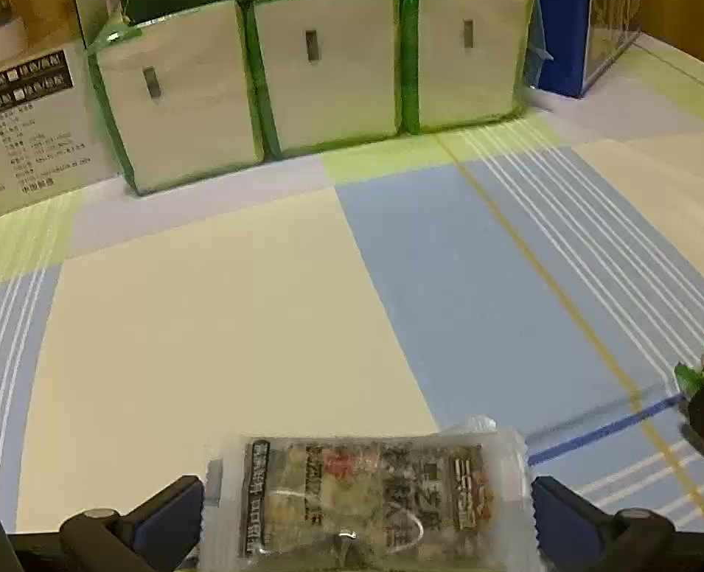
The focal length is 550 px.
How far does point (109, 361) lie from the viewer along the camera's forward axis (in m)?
0.204

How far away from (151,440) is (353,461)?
7.9 cm

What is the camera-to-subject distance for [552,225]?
0.250 metres

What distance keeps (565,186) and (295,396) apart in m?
0.186

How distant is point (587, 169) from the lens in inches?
11.45

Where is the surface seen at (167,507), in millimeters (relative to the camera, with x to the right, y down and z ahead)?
(-42, 49, 112)

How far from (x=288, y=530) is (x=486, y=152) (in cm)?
24.7

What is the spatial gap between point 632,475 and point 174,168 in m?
0.269

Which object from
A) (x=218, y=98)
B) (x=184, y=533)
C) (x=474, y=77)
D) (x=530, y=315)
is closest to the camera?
(x=184, y=533)

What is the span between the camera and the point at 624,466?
0.153 metres

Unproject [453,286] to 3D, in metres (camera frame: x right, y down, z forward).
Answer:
(0.041, 0.000, 0.222)

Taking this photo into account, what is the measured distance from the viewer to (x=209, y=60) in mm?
264

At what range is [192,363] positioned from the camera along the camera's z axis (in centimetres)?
20.0

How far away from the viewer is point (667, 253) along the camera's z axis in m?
0.232

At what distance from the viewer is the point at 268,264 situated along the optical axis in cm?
24.1

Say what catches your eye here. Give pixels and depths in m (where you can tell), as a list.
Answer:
- checked tablecloth (236, 326): 0.213 m
- clear snack packet (368, 503)

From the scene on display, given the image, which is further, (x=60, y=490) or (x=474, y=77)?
(x=474, y=77)

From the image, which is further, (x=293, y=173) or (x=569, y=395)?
(x=293, y=173)
